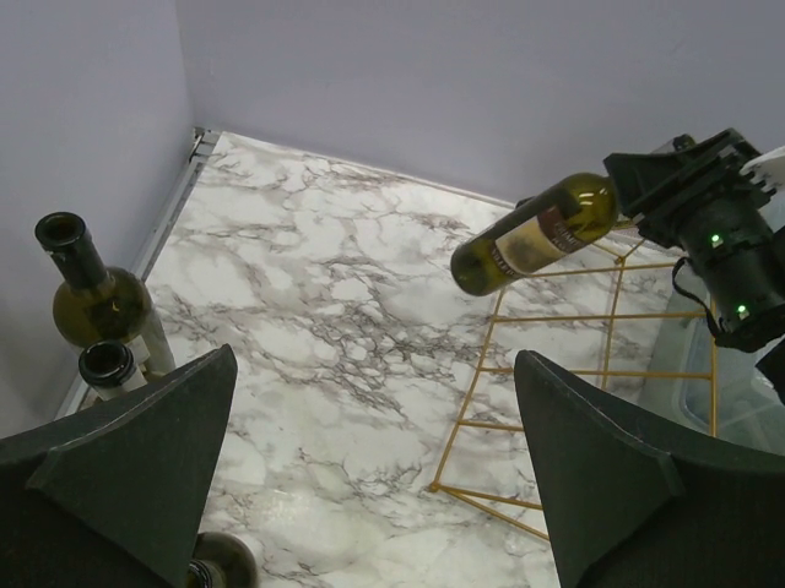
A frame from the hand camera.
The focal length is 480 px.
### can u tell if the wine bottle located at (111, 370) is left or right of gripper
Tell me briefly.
The wine bottle located at (111, 370) lies to the gripper's left.

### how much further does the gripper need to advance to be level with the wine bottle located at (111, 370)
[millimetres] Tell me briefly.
The approach depth from the fingertips to the wine bottle located at (111, 370) is about 68mm.

